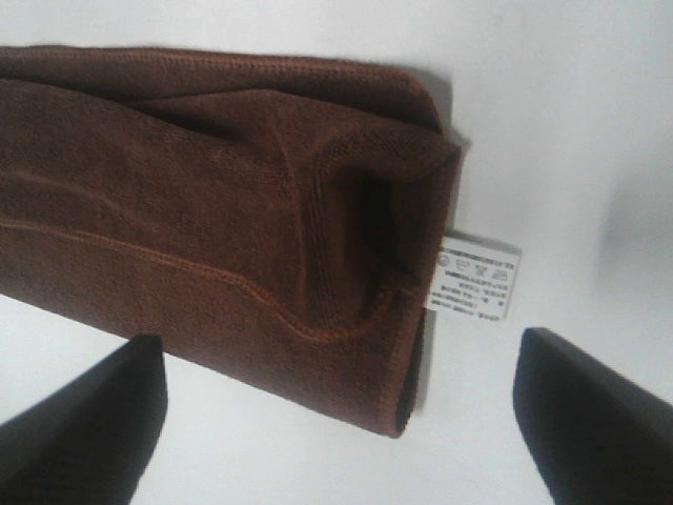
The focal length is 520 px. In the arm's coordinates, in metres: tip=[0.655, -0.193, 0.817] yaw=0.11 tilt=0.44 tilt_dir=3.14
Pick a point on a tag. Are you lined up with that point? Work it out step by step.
Tag: at (472, 276)
Going straight down, the gripper lands at: (414, 273)
Error right in the picture ≈ 0.018 m
Error up in the picture ≈ 0.000 m
Picture right, in the arm's axes = (cos(yaw), sin(yaw)) = (cos(0.11), sin(0.11)) = (0.994, 0.110)
Picture up, in the arm's axes = (-sin(yaw), cos(yaw)) = (-0.110, 0.994)
Move = error right × picture right + error up × picture up = 0.018 × (0.994, 0.110) + 0.000 × (-0.110, 0.994) = (0.018, 0.002) m
Goal = tip + move = (0.655, -0.193) + (0.018, 0.002) = (0.673, -0.191) m
Distance to move = √(0.018² + 0.002²) = 0.018 m
Lined up (within 0.02 m)? 0.018 < 0.02, so yes
